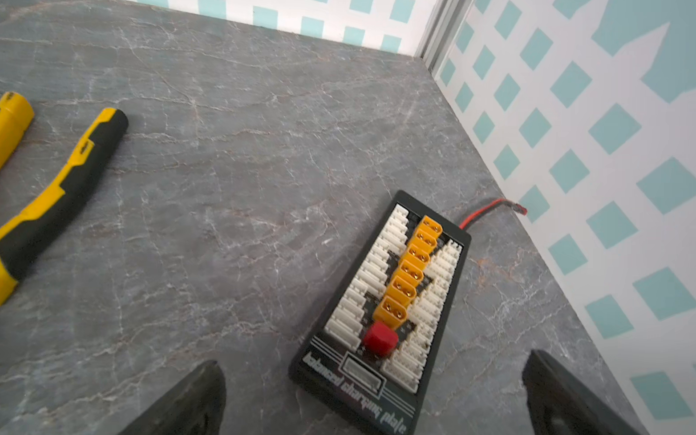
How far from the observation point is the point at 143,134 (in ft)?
0.75

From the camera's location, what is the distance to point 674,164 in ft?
0.67

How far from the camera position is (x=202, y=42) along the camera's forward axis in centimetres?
31.1

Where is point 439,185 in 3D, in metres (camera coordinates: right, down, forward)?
(0.089, -0.029, 0.282)

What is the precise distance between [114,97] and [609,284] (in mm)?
432

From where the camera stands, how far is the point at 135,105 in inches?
9.47

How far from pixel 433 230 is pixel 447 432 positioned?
113mm

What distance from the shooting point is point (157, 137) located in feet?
0.75

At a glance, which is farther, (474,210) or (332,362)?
(474,210)

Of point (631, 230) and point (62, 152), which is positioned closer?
point (62, 152)

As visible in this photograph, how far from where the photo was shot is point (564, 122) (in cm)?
28.2

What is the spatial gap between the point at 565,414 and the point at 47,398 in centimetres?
19.4

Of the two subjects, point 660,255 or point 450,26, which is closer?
point 660,255

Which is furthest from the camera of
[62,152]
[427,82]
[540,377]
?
[427,82]

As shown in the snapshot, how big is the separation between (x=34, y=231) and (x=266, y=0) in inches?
13.63

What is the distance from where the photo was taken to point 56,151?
7.91 inches

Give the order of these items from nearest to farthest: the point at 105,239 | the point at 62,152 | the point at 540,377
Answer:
1. the point at 540,377
2. the point at 105,239
3. the point at 62,152

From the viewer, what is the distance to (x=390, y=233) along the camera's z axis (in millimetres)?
208

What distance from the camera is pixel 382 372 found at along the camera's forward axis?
0.16m

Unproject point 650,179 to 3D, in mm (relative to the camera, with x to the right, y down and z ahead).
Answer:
(240, -28, 219)

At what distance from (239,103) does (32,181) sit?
0.14 metres

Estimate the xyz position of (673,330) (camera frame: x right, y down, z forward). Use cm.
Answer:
(24.7, 8.0, 21.0)

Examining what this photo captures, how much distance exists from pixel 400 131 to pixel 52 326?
0.29 meters
